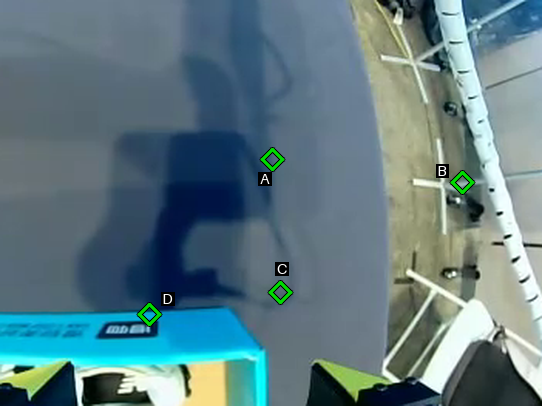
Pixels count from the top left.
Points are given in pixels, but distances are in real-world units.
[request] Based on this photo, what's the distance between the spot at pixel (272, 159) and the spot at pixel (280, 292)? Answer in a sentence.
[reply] Measured in 3D, the distance from the spot at pixel (272, 159) to the spot at pixel (280, 292) is 16.1cm.
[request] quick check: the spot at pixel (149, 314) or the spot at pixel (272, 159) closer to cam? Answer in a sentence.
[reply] Comparing the spot at pixel (149, 314) and the spot at pixel (272, 159), the smaller distance from the camera belongs to the spot at pixel (149, 314).
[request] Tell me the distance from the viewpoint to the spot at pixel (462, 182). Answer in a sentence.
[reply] The camera sees the spot at pixel (462, 182) at a depth of 137.1cm.
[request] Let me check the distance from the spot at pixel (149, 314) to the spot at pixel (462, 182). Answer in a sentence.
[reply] A string stretched from the spot at pixel (149, 314) to the spot at pixel (462, 182) would measure 150.7cm.
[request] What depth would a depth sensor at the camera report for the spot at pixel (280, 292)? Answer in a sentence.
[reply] From the look of it, the spot at pixel (280, 292) is 38.6cm from the camera.
